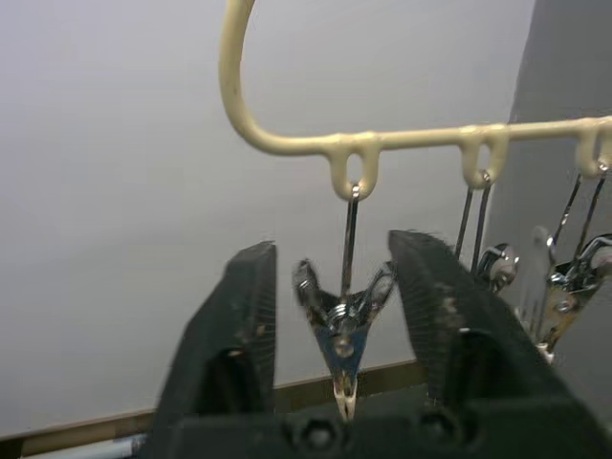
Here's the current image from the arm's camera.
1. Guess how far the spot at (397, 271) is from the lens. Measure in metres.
approximately 0.100m
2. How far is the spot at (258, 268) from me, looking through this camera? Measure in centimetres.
approximately 8.4cm
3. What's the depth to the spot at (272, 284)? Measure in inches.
approximately 3.5in
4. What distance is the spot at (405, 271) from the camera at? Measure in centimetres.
approximately 9.1cm
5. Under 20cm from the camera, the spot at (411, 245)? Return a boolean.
true
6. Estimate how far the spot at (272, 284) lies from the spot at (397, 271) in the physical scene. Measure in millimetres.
approximately 35mm
